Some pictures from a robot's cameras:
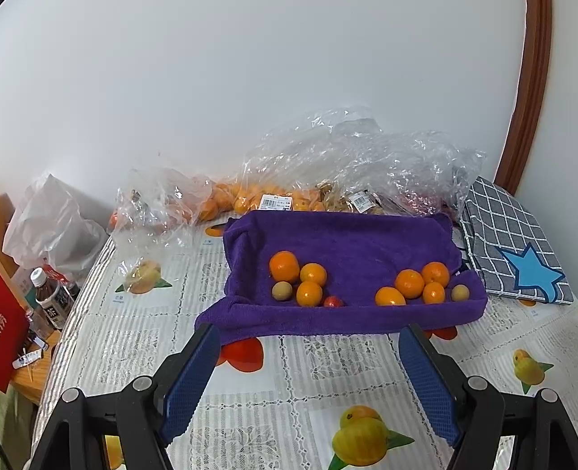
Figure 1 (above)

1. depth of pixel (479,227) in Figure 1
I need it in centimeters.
Looks like 42.0 cm.
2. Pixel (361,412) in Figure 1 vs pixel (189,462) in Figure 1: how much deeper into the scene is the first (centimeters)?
Depth difference is 4.7 cm.
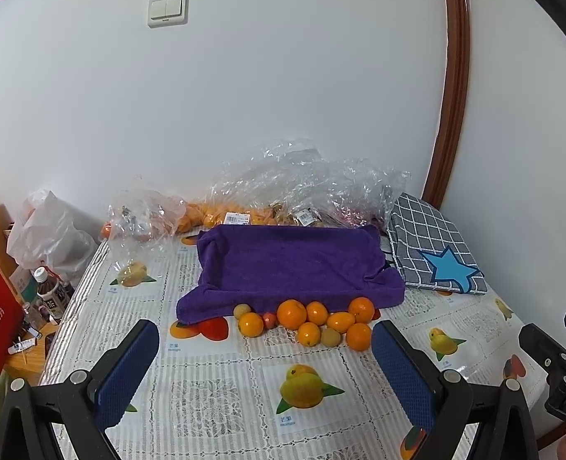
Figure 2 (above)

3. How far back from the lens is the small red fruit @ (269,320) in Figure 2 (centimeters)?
It's 33.7 cm away.
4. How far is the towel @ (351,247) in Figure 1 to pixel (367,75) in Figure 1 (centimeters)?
Straight line: 35.2 cm.
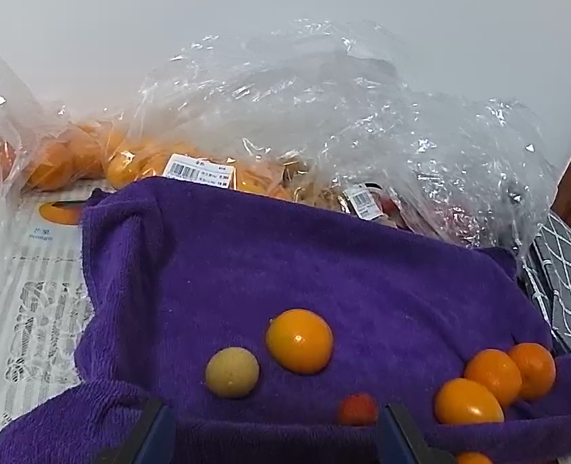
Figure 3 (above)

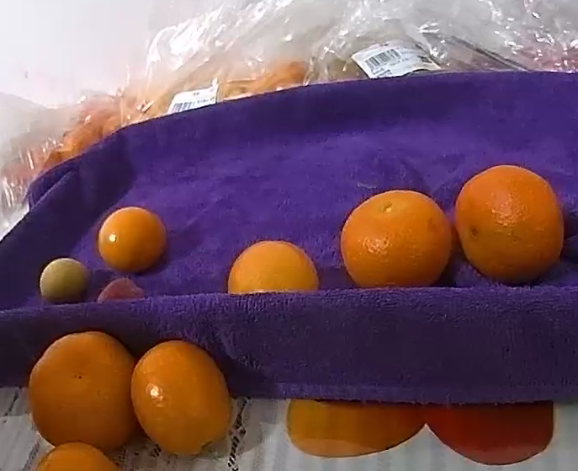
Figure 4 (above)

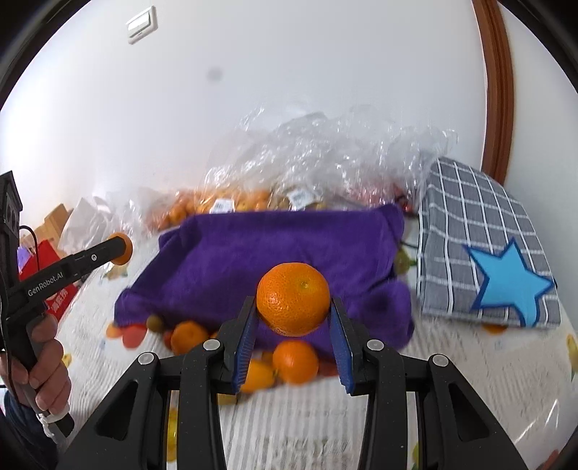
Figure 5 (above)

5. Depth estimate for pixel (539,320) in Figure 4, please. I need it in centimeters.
The depth is 12.0 cm.
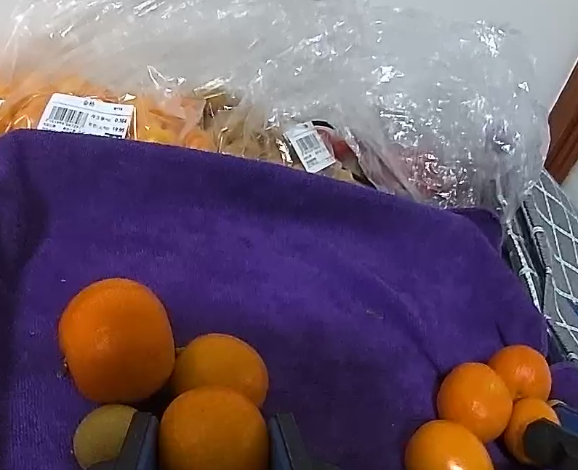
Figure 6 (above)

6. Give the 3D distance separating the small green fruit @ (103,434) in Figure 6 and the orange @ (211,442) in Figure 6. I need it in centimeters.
They're about 3.7 cm apart.
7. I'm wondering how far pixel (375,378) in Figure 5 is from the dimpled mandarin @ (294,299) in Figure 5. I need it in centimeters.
Just about 5.4 cm.
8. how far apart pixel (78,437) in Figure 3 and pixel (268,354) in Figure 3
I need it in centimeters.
Roughly 12.1 cm in a straight line.
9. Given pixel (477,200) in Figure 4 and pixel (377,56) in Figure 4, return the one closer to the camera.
Pixel (477,200) in Figure 4 is nearer the lens.
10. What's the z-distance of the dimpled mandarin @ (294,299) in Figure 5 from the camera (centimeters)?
Estimated at 10.5 cm.
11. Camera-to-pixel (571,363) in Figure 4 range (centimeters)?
The depth is 12.0 cm.
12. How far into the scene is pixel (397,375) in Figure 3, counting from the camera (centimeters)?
About 23.3 cm.
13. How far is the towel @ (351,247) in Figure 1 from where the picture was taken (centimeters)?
It's 42.6 cm away.
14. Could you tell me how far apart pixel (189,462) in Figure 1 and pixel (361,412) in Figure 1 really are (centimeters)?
Estimated: 16.7 cm.
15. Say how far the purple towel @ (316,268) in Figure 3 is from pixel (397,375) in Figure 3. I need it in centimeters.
Roughly 10.9 cm in a straight line.
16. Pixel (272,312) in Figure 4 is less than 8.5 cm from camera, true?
No.
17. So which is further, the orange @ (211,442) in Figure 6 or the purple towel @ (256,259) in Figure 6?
My answer is the purple towel.
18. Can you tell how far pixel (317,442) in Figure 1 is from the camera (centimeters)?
Maybe 19.2 cm.
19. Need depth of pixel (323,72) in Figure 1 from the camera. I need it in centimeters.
The depth is 46.9 cm.
